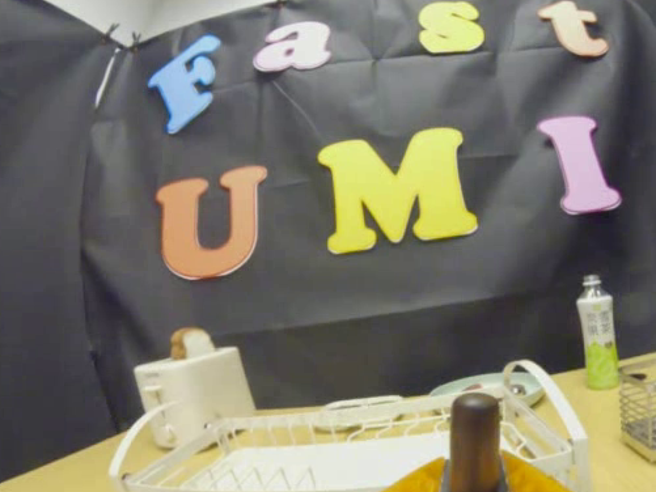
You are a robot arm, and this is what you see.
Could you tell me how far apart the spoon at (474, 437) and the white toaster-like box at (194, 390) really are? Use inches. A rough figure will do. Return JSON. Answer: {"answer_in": 23}
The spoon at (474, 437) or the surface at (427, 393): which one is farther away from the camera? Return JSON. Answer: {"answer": "surface at (427, 393)"}
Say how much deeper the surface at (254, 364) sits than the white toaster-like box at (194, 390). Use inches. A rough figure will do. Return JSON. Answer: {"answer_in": 14}
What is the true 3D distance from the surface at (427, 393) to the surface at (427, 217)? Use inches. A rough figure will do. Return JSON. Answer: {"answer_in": 18}
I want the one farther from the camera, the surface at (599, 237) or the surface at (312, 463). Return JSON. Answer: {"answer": "surface at (599, 237)"}
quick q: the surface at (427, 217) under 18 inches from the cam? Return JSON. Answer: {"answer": false}
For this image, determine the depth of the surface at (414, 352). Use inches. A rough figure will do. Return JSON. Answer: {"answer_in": 34}
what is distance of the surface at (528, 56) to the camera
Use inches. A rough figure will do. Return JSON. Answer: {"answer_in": 38}
